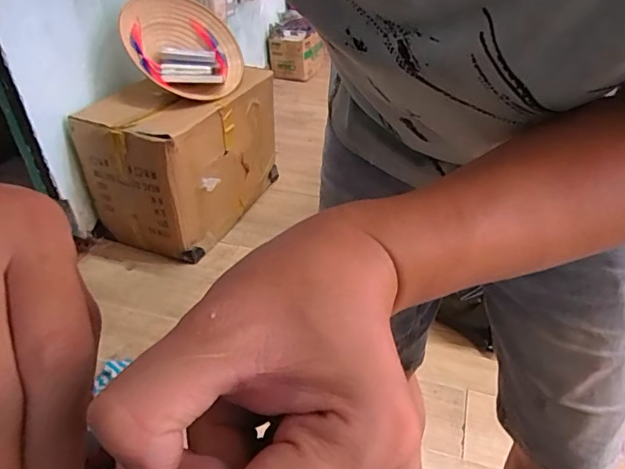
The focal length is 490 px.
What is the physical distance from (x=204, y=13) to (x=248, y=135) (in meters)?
0.47

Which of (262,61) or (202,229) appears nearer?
(202,229)

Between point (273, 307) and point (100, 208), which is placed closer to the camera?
point (273, 307)

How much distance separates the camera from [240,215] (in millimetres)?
1823

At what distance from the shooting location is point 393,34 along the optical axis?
263mm

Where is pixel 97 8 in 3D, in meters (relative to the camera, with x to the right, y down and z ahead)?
(-0.673, -0.709, 1.529)

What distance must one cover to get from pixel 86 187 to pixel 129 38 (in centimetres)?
49.9

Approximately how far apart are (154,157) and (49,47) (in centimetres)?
42.6

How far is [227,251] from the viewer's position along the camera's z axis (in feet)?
5.62

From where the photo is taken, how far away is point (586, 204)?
24.1 centimetres

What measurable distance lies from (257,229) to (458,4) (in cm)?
168.5

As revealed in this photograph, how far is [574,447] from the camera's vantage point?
536mm

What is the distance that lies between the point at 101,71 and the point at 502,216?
1647 mm

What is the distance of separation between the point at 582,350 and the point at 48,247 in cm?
50.6

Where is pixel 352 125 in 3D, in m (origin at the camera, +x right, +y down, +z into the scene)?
(0.040, -0.110, 0.490)

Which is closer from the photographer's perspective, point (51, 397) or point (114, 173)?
point (51, 397)

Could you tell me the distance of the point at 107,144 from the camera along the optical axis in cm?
149.9

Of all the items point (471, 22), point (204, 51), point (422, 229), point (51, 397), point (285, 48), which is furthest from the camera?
point (285, 48)

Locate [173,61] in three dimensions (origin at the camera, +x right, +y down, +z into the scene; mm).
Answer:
(-464, -578, 1628)

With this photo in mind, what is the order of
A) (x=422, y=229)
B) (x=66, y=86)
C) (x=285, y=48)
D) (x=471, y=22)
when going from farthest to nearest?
(x=285, y=48) → (x=66, y=86) → (x=471, y=22) → (x=422, y=229)

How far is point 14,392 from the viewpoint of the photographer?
13.7 cm

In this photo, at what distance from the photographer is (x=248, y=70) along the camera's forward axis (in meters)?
1.71

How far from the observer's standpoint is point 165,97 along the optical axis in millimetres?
1659
